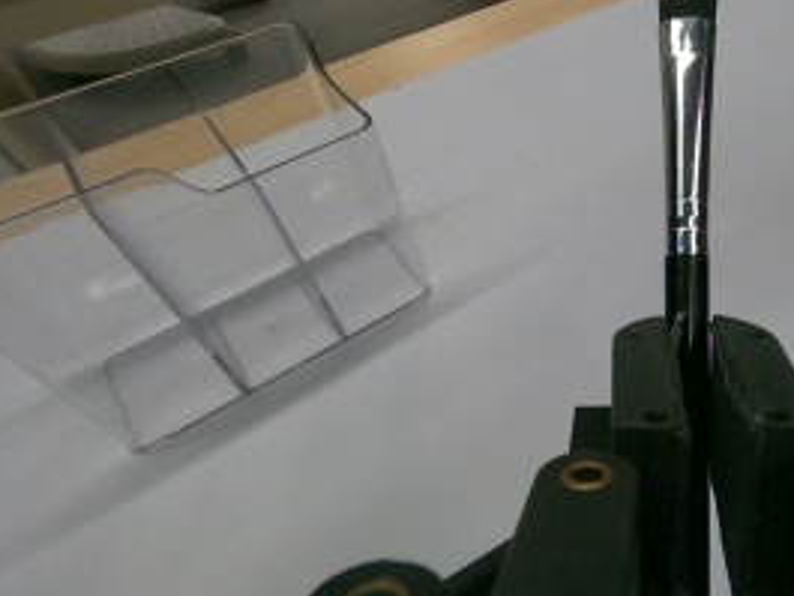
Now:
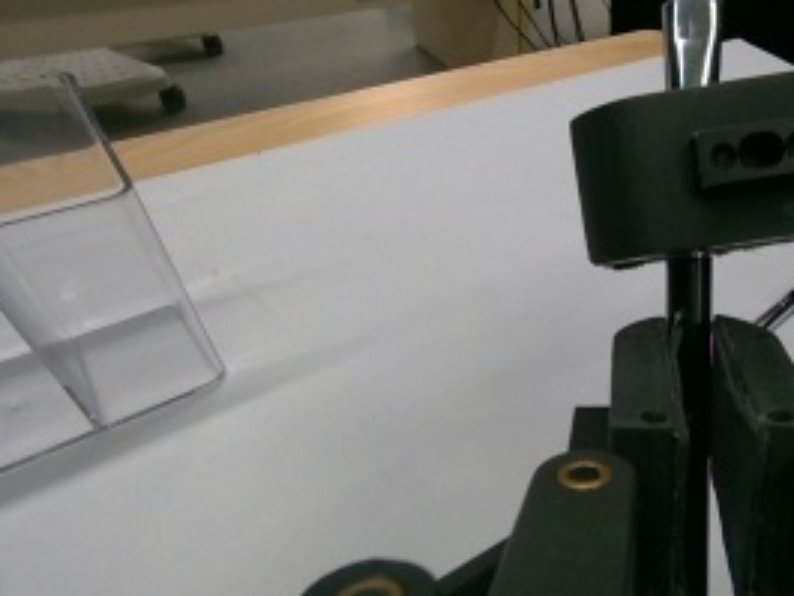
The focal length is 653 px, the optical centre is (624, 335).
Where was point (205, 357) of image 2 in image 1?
[411, 274]
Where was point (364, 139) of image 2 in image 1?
[488, 63]
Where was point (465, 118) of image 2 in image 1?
[578, 33]
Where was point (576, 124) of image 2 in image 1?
moved
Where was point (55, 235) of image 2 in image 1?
[320, 167]
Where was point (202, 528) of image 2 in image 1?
[451, 415]
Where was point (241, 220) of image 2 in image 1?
[401, 150]
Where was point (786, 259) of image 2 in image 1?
out of view
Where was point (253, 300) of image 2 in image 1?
[434, 222]
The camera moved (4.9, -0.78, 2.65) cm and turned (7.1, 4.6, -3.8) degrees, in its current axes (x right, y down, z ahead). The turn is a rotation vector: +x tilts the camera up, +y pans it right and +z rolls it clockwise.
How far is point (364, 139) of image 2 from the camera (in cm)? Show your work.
Same point in image 1: (488, 63)
Lens distortion: small
With the camera's turn undone = (488, 63) rotated by (-7.1, -4.6, 3.8) degrees = (455, 140)
Shift in x = 455 - 364 = 91 px
Pixels from centre = 455 - 624 = -169 px
Depth = (focal length * move right - pixels from centre * move ahead) / shift = (653 * 4.9 - (-169) * 2.65) / 91 = (3199.7 - (-447.85)) / 91 = 3647.55 / 91 = 40.1 cm
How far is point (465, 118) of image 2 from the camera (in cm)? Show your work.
Same point in image 1: (578, 33)
Lens distortion: small
With the camera's turn undone = (578, 33) rotated by (-7.1, -4.6, 3.8) degrees = (545, 121)
Shift in x = 545 - 465 = 80 px
Pixels from centre = 545 - 624 = -79 px
Depth = (focal length * move right - pixels from centre * move ahead) / shift = (653 * 4.9 - (-79) * 2.65) / 80 = (3199.7 - (-209.35)) / 80 = 3409.05 / 80 = 42.6 cm
